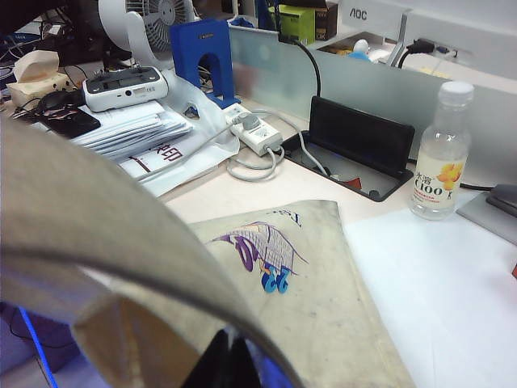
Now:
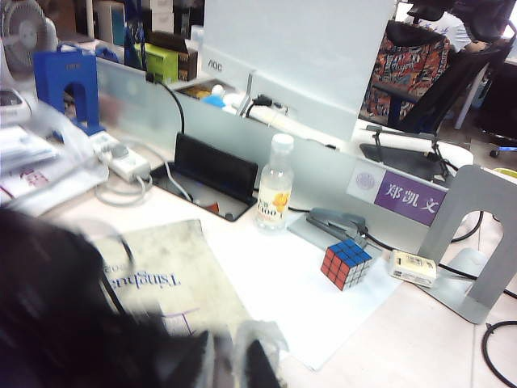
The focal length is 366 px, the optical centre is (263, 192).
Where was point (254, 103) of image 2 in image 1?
[410, 51]
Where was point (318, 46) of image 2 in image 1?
out of view
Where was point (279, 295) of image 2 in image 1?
[449, 305]
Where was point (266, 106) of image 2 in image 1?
[426, 53]
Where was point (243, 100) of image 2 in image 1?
[394, 50]
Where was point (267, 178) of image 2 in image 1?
[431, 144]
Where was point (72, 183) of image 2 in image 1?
[204, 158]
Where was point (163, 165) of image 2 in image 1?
[297, 135]
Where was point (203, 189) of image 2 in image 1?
[343, 162]
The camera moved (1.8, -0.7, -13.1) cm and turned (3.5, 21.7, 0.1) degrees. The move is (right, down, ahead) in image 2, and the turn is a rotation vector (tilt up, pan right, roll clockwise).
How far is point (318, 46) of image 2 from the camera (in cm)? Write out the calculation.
In image 1: out of view, so can't triangulate
Depth by eye ≈ 82.6 cm
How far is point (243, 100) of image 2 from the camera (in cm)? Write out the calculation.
In image 1: (394, 50)
Lens distortion: small
Without the rotation = (394, 50) rotated by (-3.5, -21.7, -0.1) degrees = (249, 83)
Disparity in y = 83 - 100 = -17 px
Pixels from centre = 83 - 192 = -109 px
Depth = (focal length · move down - pixels from centre · move ahead) / disparity = (366 · (-0.7) - (-109) · (-13.1)) / (-17) = (-256.2 - 1427.9) / (-17) = -1684.1 / (-17) = 99.1 cm
